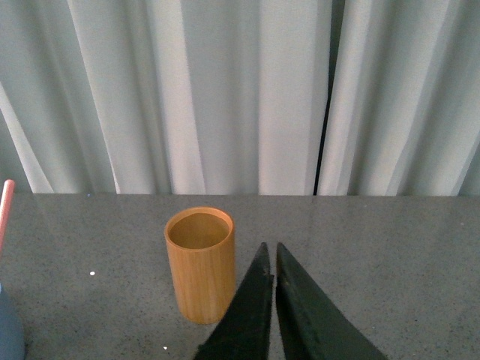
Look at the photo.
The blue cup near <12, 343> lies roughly 37.5 cm from the fingertips.
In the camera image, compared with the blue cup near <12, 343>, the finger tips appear higher.
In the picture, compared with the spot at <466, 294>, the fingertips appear higher.
